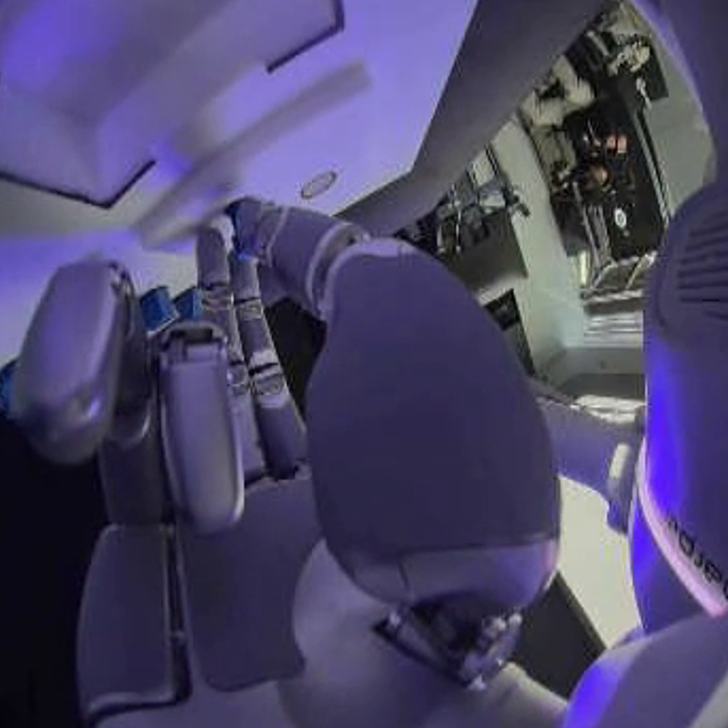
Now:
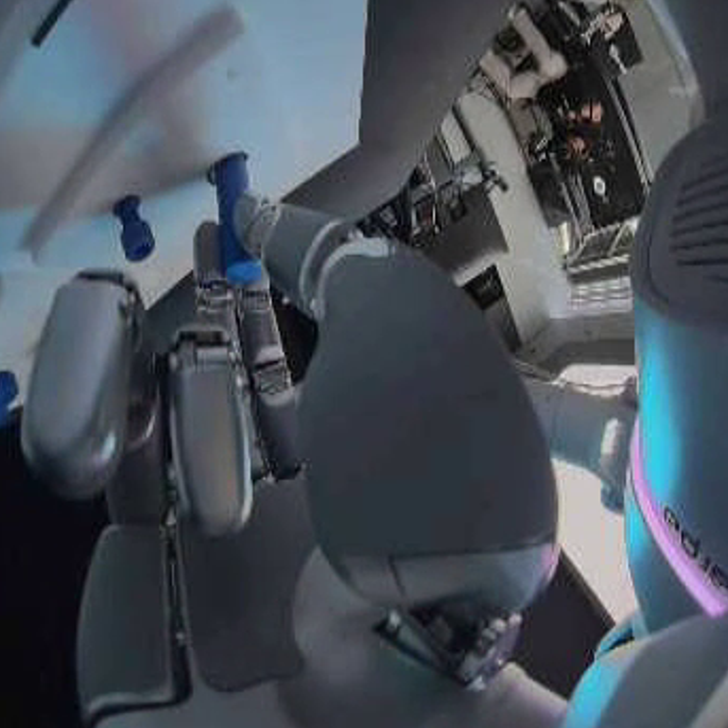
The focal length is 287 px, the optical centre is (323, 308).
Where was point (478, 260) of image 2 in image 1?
[498, 282]
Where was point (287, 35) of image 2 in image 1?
[393, 85]
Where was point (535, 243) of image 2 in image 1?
[554, 270]
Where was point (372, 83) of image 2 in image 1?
[436, 123]
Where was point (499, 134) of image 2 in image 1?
[523, 159]
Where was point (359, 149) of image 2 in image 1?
[411, 175]
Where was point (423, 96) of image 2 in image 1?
[470, 132]
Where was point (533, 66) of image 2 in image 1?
[561, 94]
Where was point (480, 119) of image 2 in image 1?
[506, 144]
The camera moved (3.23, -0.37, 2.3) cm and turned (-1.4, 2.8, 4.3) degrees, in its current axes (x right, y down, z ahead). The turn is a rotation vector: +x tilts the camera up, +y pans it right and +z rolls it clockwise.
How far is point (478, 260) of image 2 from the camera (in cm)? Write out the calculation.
Same point in image 1: (498, 282)
Lens distortion: too large to triangulate
Depth by eye ≈ 138.8 cm
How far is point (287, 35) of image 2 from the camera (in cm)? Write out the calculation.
Same point in image 1: (393, 85)
Lens distortion: too large to triangulate
Depth by eye ≈ 8.6 cm
